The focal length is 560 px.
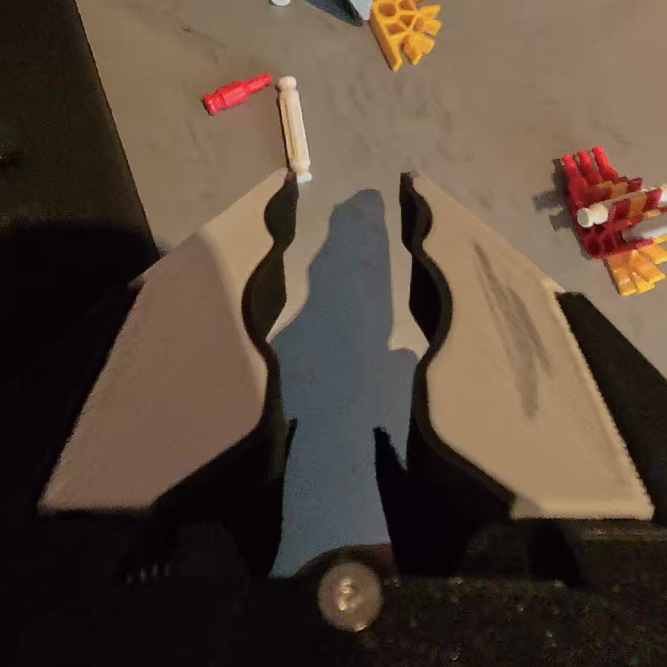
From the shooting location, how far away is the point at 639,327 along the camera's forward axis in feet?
0.607

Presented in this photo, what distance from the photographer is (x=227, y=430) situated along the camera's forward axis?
0.244 feet

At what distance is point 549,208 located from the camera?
182 millimetres

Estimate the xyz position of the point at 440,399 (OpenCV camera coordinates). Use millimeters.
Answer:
(15, 8, 78)

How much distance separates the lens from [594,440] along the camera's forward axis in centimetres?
7.2

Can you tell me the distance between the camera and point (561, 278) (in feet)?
0.593

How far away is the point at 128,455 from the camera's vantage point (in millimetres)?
72

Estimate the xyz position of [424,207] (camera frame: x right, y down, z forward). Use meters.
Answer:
(0.020, -0.028, 0.115)

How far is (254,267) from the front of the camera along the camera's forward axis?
9.9 centimetres

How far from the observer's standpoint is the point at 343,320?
6.61 inches

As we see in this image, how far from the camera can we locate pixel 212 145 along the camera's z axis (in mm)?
163

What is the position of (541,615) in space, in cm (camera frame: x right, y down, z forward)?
(1.9, 2.4, 5.5)
